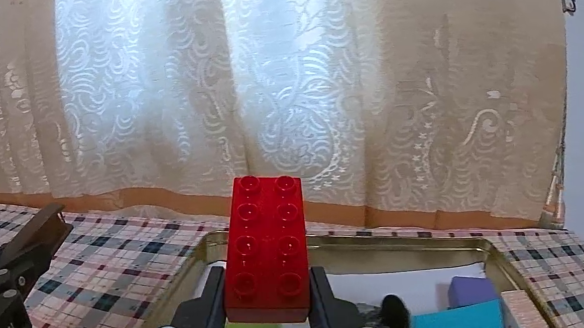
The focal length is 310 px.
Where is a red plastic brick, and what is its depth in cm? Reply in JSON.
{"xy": [267, 259], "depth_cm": 11.3}
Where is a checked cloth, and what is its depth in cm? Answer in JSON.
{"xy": [109, 272], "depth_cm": 30.7}
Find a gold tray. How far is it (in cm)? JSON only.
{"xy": [332, 252], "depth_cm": 28.4}
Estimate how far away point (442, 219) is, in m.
0.373
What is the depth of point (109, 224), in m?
0.416
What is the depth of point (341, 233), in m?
0.379
